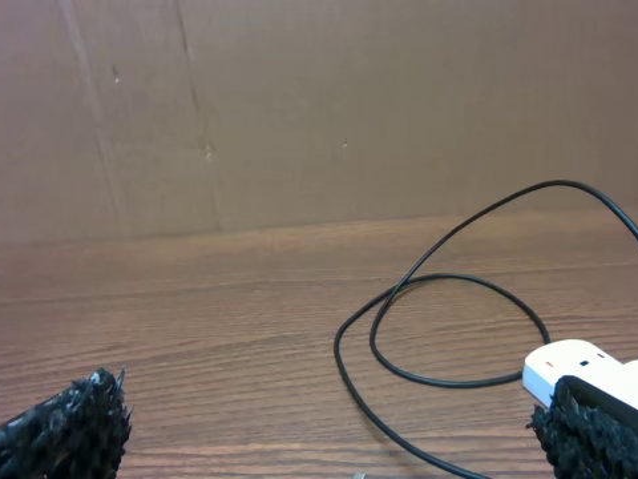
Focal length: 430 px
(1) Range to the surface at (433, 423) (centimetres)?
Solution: About 31.1 cm.
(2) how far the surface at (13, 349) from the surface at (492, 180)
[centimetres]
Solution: About 61.9 cm apart.
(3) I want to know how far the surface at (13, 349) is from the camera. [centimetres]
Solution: About 44.2 cm from the camera.
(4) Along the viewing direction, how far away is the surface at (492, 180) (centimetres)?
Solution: Somewhere near 62.3 cm.
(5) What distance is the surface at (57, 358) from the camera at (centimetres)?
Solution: The surface at (57, 358) sits about 42.1 cm away.
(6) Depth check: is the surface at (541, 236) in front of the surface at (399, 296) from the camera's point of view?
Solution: no
